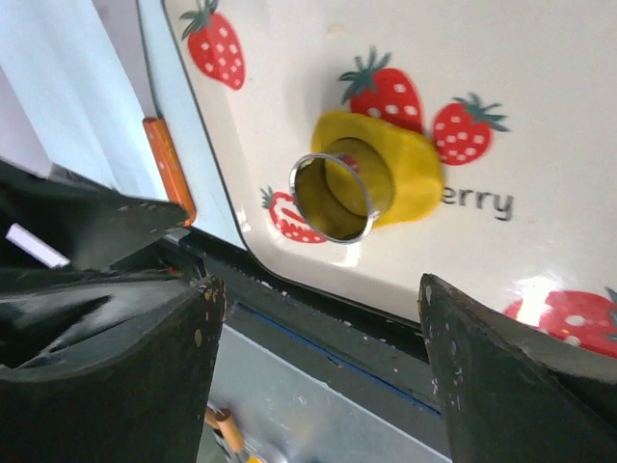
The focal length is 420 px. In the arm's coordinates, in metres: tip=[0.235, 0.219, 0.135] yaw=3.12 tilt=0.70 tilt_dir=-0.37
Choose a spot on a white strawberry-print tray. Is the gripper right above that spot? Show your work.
White strawberry-print tray: at (561, 95)
Where the gripper would land: (460, 158)
Gap right in the image ~ 0.038 m
Gap up in the image ~ 0.043 m
Image right, in the arm's axes = (cos(yaw), sin(yaw)) = (cos(3.12), sin(3.12)) = (-1.000, 0.022)
Image up, in the arm's axes = (-sin(yaw), cos(yaw)) = (-0.022, -1.000)
Move = gap right * image right + gap up * image up = 0.038 * (-1.000, 0.022) + 0.043 * (-0.022, -1.000) = (-0.039, -0.042) m
Goal = tip + move = (0.235, 0.219) + (-0.039, -0.042) = (0.196, 0.177) m
Length of the move = sqrt((-0.039)**2 + (-0.042)**2) = 0.057 m
Lined up (within 0.02 m)? 0.057 >= 0.02, so no
